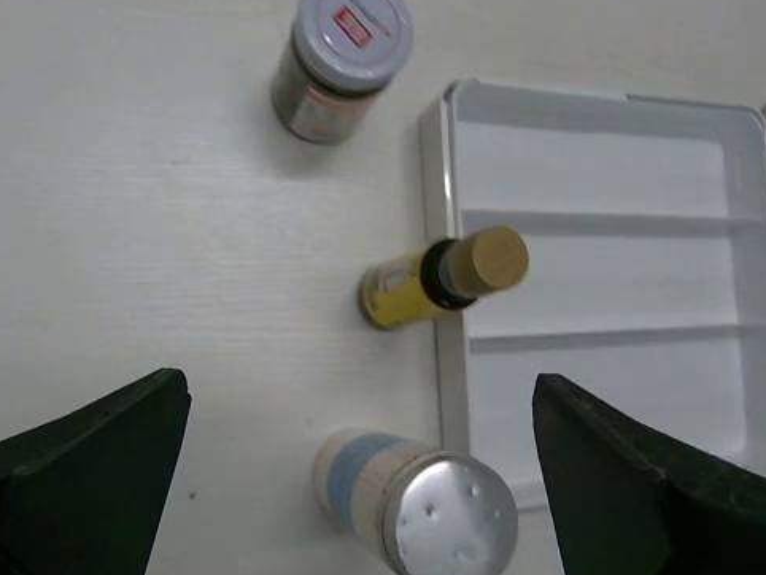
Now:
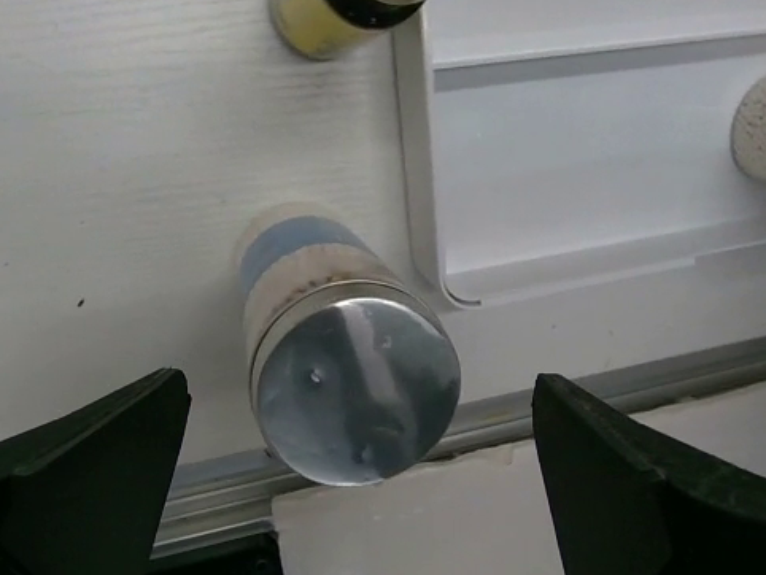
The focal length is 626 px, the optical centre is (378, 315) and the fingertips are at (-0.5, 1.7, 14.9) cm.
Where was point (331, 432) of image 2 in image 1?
[440, 551]
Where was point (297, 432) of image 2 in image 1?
[423, 545]
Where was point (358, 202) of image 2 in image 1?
[407, 430]
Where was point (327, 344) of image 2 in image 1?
[440, 488]
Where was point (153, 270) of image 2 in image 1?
[253, 473]
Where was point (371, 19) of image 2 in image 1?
[446, 304]
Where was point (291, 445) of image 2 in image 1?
[418, 554]
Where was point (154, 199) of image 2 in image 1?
[263, 418]
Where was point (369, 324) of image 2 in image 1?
[465, 478]
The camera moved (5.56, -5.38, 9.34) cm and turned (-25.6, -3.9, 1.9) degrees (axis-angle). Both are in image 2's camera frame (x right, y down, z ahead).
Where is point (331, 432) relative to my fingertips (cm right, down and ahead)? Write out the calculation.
Same point in image 1: (440, 551)
Lens distortion: small
Corrected for the turn = (440, 551) rotated by (25.6, 3.9, -1.9) degrees = (482, 259)
Parallax in y = 259 - 432 = -173 px
Pixels from centre = 259 - 315 = -56 px
Depth = (focal length · move down - pixels from centre · move ahead) / parallax = (626 · (-5.38) - (-56) · 9.34) / (-173) = (-3367.88 - (-523.04)) / (-173) = -2844.84 / (-173) = 16.4 cm
Right of the camera = (x - centre x) · depth / focal length = (331 - 378) · 16.4 / 626 = -1.2 cm
Down from the camera = (y - centre y) · depth / focal length = (432 - 315) · 16.4 / 626 = 3.1 cm
From the fingertips = (right, down, depth) - fingertips = (-1.2, 3.1, 16.4) - (-0.5, 1.7, 14.9) = (-0.7, 1.4, 1.5) cm
Between the fingers? no
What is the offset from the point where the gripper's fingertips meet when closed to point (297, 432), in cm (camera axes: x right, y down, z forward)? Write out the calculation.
Same point in image 1: (423, 545)
Lens distortion: small
Corrected for the turn = (423, 545) rotated by (25.6, 3.9, -1.9) degrees = (466, 254)
Parallax in y = 254 - 432 = -178 px
Pixels from centre = 254 - 315 = -61 px
Depth = (focal length · move down - pixels from centre · move ahead) / parallax = (626 · (-5.38) - (-61) · 9.34) / (-178) = (-3367.88 - (-569.74)) / (-178) = -2798.14 / (-178) = 15.7 cm
Right of the camera = (x - centre x) · depth / focal length = (297 - 378) · 15.7 / 626 = -2.0 cm
Down from the camera = (y - centre y) · depth / focal length = (432 - 315) · 15.7 / 626 = 2.9 cm
From the fingertips = (right, down, depth) - fingertips = (-2.0, 2.9, 15.7) - (-0.5, 1.7, 14.9) = (-1.5, 1.2, 0.8) cm
Between the fingers? maybe
